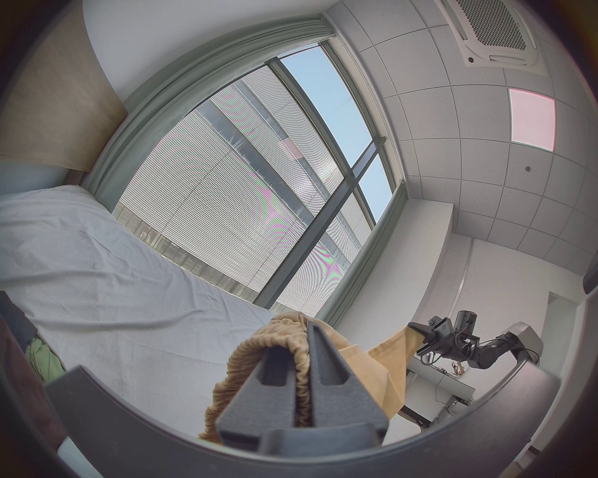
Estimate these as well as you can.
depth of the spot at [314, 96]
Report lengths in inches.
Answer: 50.3 in
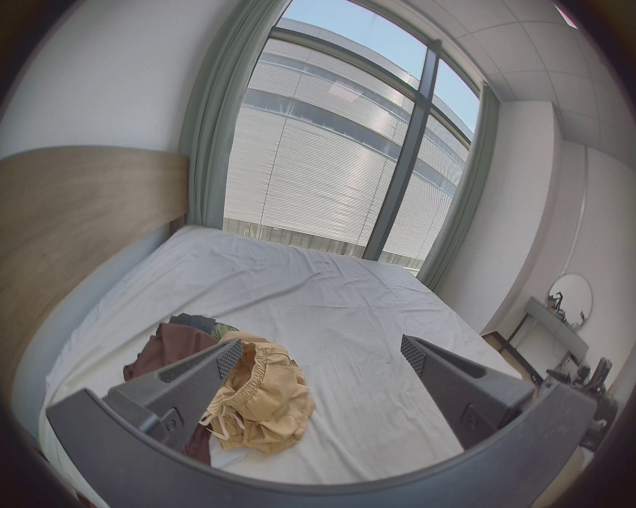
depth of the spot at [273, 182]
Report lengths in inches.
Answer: 47.7 in
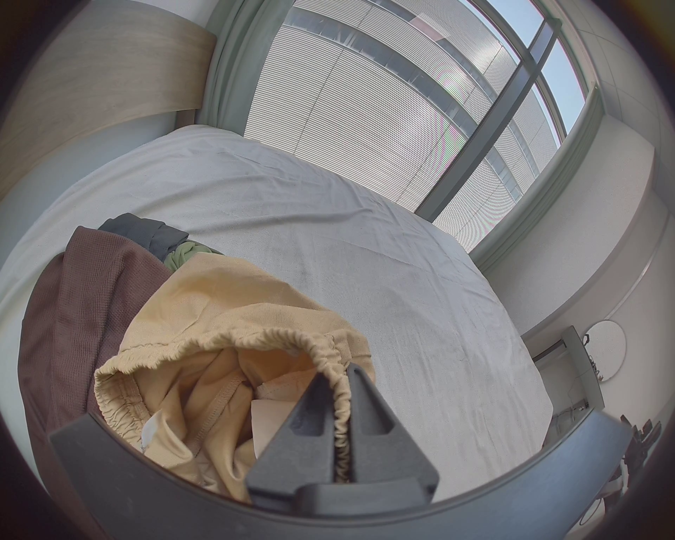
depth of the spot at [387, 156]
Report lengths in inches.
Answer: 40.6 in
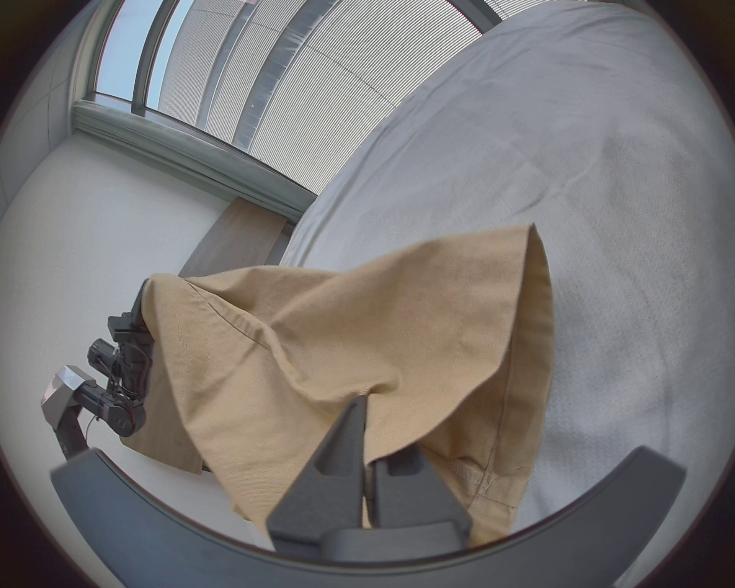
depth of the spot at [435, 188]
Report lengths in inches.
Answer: 7.2 in
